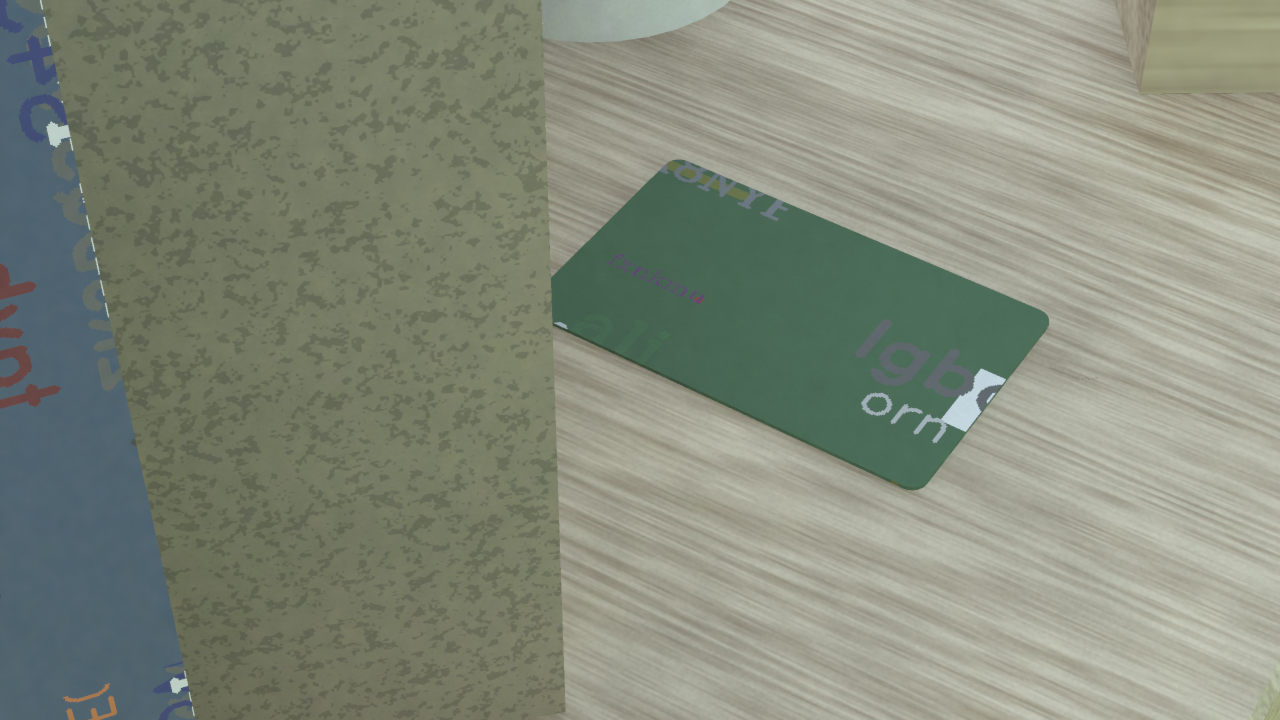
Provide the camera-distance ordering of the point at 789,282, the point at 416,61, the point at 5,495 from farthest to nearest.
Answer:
the point at 789,282 > the point at 416,61 > the point at 5,495

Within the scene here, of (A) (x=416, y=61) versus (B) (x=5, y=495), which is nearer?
(B) (x=5, y=495)

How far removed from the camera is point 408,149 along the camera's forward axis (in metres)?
0.300

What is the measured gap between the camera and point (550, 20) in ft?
1.682

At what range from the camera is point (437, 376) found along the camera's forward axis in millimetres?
329

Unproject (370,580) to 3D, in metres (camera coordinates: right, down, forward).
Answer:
(-0.040, 0.033, 0.356)

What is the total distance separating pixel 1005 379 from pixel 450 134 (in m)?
0.171

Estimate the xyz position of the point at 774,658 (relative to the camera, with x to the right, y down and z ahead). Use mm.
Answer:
(22, 50, 397)

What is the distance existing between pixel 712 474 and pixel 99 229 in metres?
0.155

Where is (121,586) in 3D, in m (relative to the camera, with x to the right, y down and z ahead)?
(-0.048, 0.021, 0.222)

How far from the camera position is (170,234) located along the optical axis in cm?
30.2

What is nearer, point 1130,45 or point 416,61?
point 416,61

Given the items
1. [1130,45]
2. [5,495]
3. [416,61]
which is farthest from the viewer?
[1130,45]

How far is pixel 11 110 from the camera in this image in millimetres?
182

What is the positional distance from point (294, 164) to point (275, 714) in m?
0.110

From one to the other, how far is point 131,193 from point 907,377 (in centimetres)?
18.6

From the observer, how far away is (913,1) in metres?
0.526

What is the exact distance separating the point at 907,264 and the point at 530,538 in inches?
5.30

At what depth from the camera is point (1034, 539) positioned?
0.415m

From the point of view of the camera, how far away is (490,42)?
292mm

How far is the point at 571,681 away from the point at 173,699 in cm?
16.3

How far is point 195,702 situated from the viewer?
1.203 feet

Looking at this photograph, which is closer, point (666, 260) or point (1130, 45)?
point (666, 260)
